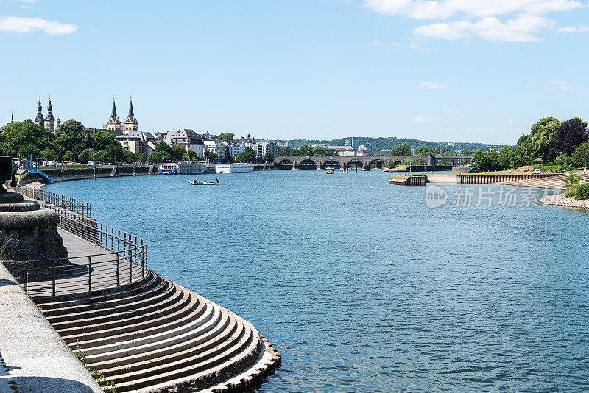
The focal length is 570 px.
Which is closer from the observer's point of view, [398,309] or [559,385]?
[559,385]

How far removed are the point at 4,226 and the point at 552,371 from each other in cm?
2336

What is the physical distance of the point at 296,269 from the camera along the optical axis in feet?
142

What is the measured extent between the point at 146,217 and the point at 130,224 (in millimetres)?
8142

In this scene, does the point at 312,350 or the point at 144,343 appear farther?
the point at 312,350

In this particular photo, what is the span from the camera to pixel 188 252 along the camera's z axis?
5025 cm

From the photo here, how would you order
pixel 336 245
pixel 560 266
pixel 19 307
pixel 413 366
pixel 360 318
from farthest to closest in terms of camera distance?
1. pixel 336 245
2. pixel 560 266
3. pixel 360 318
4. pixel 413 366
5. pixel 19 307

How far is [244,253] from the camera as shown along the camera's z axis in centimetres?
5025

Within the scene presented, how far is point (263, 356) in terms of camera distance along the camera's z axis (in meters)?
22.9

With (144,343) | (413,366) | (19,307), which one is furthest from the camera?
(413,366)

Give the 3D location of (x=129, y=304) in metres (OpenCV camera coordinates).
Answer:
(-6.05, 3.98, 20.92)

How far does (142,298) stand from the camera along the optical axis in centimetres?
2180

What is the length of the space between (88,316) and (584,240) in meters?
54.3

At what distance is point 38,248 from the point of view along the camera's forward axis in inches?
924

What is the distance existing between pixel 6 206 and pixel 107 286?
5.96 m

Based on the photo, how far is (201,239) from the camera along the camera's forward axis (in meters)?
58.7

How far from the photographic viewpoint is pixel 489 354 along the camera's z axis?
2580cm

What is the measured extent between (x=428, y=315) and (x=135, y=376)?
18457mm

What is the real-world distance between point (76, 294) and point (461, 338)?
59.2 ft

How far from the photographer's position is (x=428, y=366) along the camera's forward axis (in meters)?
24.4

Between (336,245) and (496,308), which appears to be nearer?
(496,308)

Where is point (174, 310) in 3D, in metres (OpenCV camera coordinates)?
(-4.63, 4.39, 21.91)

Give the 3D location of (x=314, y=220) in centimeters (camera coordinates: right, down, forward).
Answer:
(273, 328, 7675)
